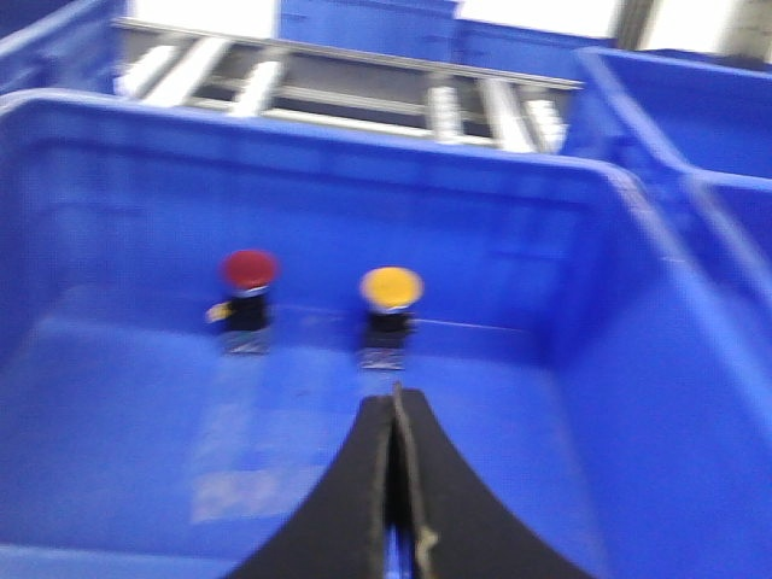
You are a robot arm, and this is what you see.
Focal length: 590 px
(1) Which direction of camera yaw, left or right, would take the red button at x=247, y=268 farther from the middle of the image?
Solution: right
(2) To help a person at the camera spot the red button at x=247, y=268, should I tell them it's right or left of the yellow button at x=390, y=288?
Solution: left
